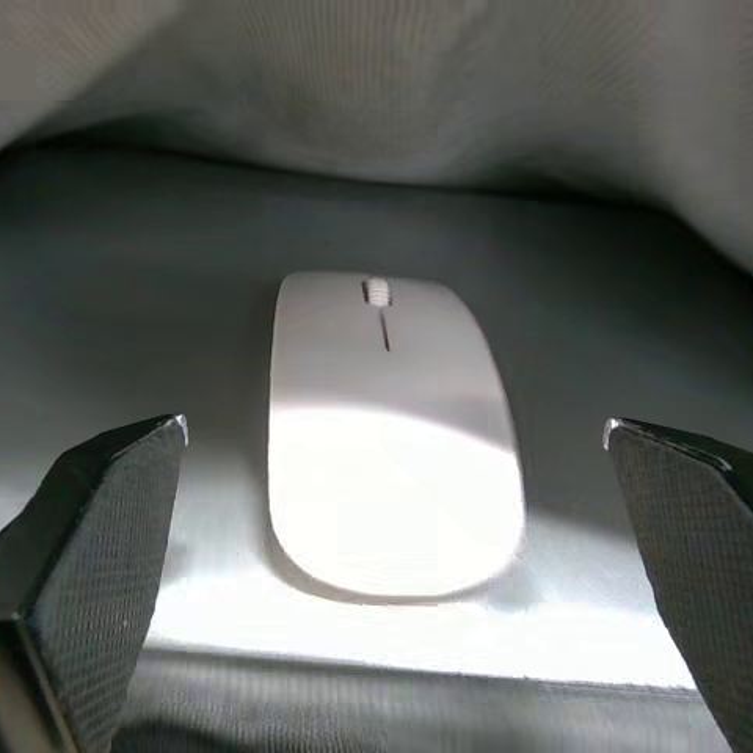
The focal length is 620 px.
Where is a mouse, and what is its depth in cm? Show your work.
Pixel: (392, 433)
Endpoints: (269, 436), (515, 436)
Apparent span = 515 - 269 = 246 px
Physical span ≈ 5.5 cm
Distance = focal length × physical span / apparent span = 620 × 5.5 / 246 = 13.9 cm
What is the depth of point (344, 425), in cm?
13.6
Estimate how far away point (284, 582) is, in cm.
12.3
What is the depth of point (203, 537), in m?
0.13
